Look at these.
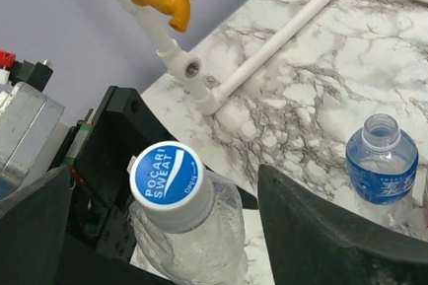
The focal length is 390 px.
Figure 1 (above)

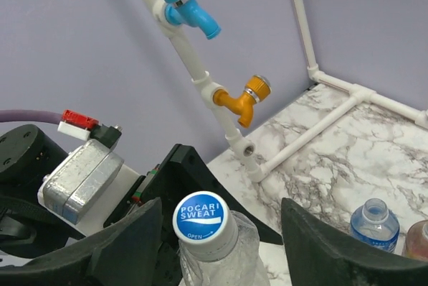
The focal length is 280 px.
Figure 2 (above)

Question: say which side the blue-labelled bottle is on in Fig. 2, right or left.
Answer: right

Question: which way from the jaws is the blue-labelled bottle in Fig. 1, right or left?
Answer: right

